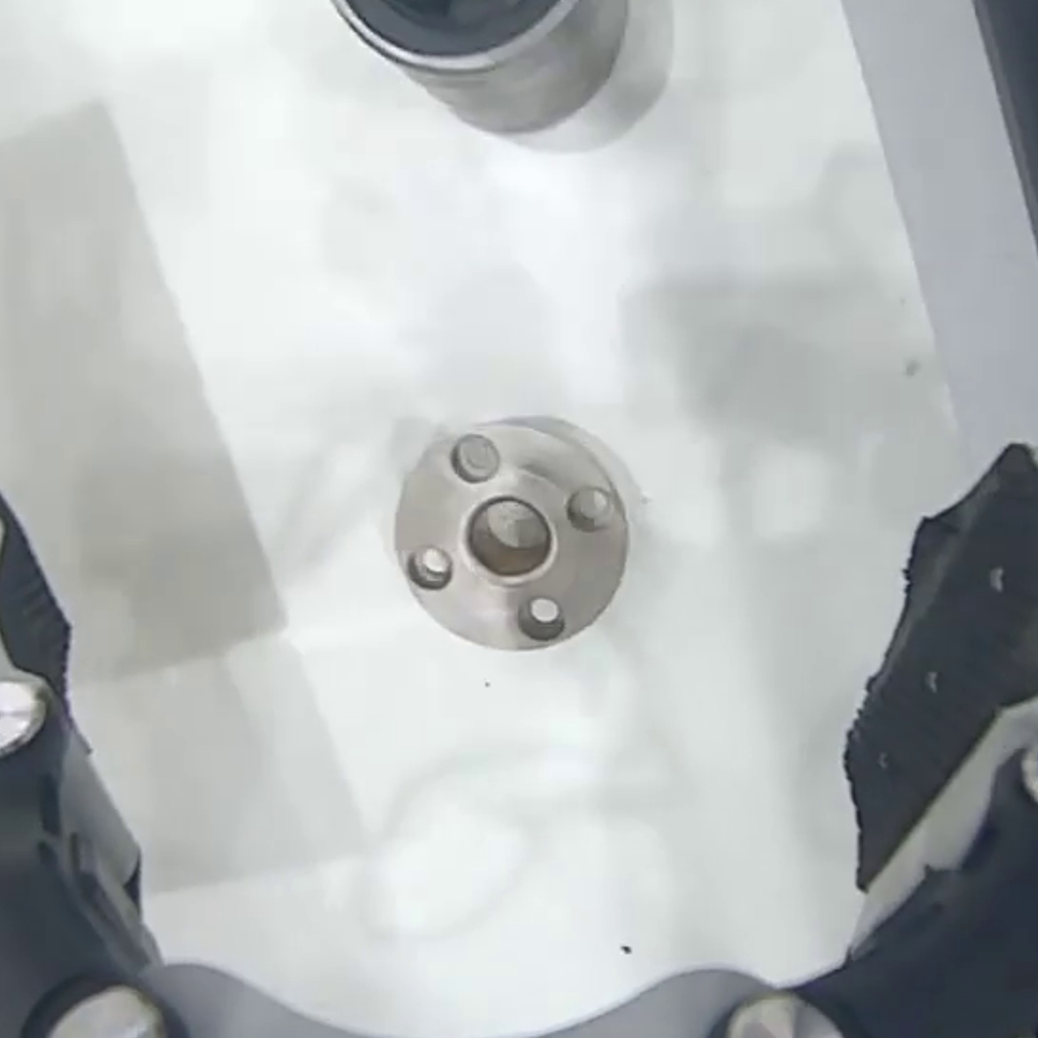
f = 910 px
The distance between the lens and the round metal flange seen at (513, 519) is 21.9 centimetres.
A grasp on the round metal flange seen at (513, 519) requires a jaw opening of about 5.7 centimetres.
